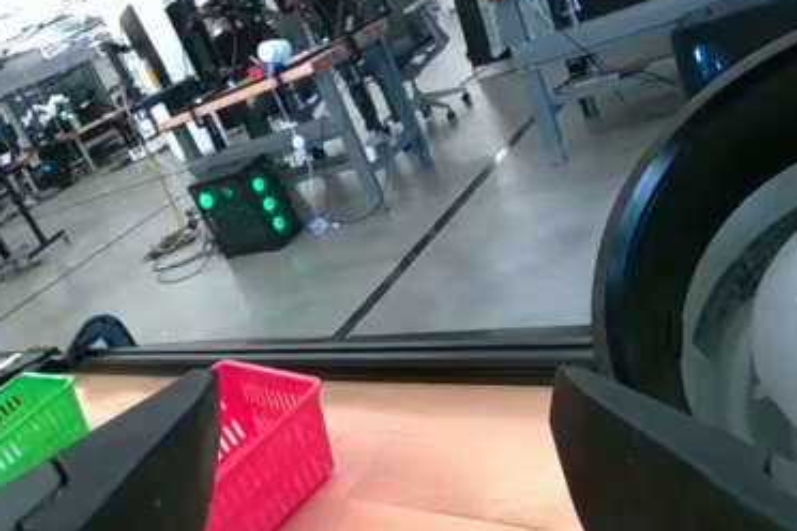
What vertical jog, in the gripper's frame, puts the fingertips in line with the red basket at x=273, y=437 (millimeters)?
down by 150 mm
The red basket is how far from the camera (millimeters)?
366 mm
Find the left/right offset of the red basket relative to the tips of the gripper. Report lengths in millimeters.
left by 41 mm
